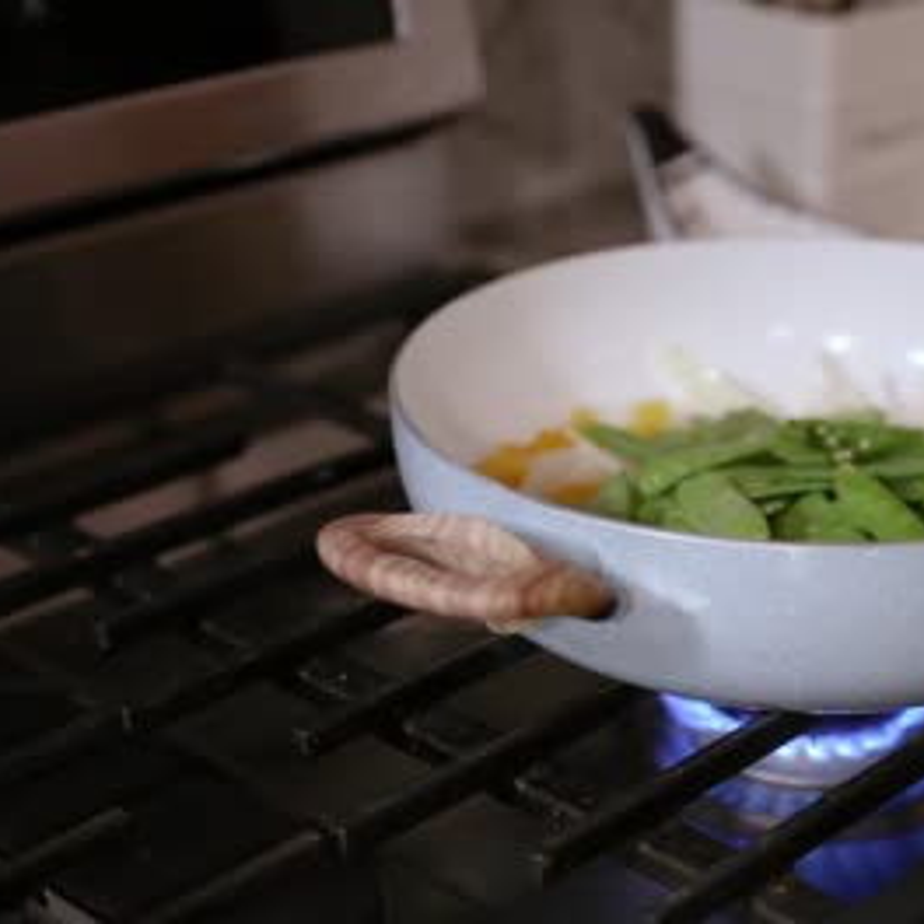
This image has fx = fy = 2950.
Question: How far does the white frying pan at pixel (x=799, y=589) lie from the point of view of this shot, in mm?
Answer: 894 millimeters

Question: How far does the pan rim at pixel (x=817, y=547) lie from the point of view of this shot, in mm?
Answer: 889 millimeters

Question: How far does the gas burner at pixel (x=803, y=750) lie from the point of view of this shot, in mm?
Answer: 1001 millimeters

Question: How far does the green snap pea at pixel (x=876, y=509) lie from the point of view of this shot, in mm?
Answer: 1001 millimeters

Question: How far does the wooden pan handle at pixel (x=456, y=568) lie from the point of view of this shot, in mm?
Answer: 907 millimeters

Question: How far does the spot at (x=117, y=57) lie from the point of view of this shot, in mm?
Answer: 1181 millimeters

